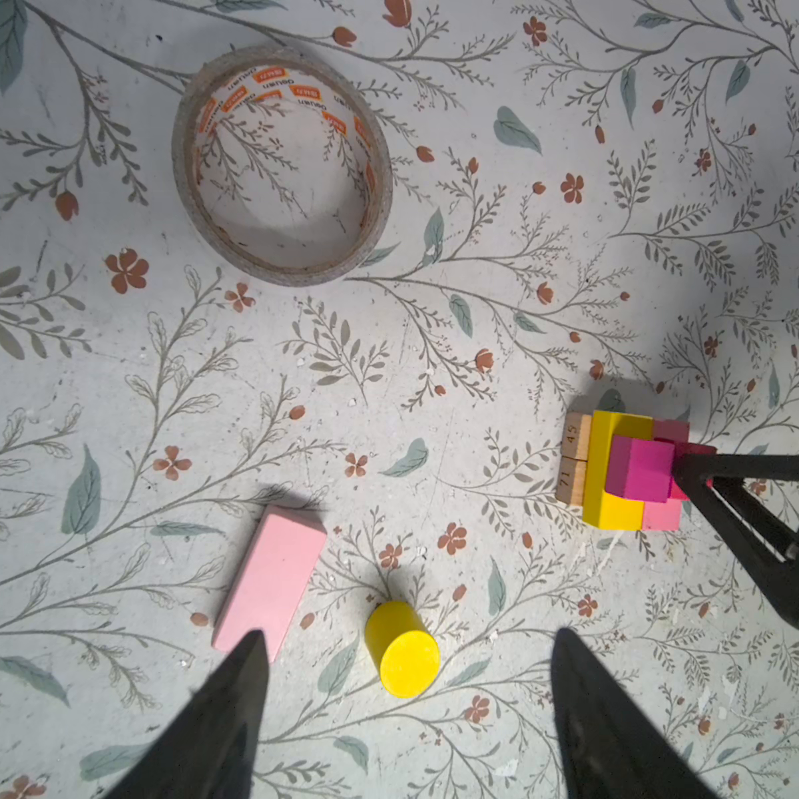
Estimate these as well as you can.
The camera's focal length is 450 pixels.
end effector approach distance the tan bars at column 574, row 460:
15.4 centimeters.
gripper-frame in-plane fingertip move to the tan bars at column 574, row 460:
9.8 centimeters to the right, 5.7 centimeters down.
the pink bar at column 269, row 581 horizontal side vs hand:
Left.
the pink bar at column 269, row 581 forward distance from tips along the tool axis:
8.7 centimeters.
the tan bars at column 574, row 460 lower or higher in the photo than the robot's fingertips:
Higher.
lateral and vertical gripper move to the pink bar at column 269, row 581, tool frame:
6.1 centimeters to the left, 7.2 centimeters down.
